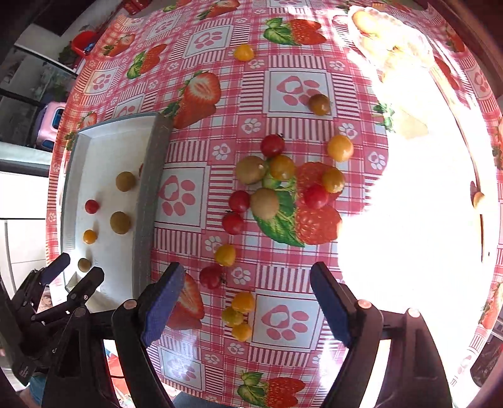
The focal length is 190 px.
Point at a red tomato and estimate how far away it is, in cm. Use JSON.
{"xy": [211, 276], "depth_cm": 16.9}
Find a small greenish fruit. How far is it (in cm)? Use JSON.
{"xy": [84, 264], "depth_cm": 21.4}
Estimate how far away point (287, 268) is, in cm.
16.9
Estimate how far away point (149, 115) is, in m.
0.175
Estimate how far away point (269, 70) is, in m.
0.175
